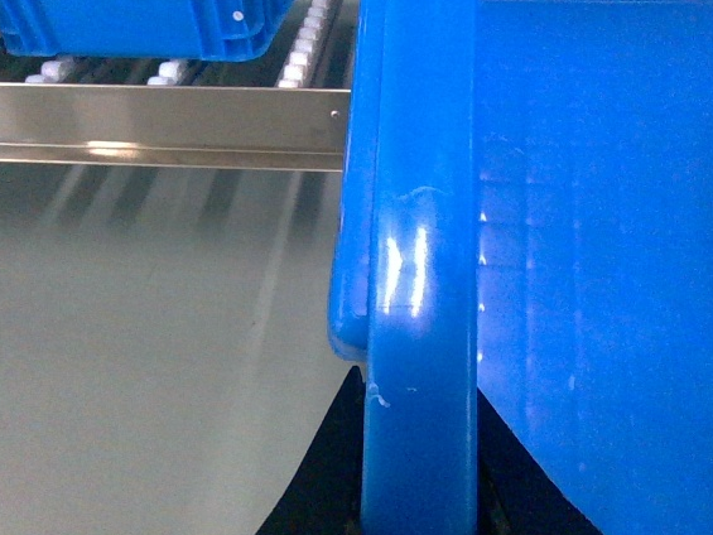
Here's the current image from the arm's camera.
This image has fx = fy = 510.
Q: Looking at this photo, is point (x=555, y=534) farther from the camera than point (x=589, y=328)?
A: No.
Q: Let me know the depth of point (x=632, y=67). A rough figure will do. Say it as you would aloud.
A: Twenty-six centimetres.
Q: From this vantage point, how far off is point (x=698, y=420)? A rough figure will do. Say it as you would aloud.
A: Twenty-two centimetres.
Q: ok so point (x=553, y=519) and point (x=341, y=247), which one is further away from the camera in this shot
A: Point (x=341, y=247).
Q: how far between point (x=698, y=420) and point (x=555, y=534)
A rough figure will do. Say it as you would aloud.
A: Twenty centimetres.
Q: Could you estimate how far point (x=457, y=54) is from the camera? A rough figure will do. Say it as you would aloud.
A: Eight centimetres.
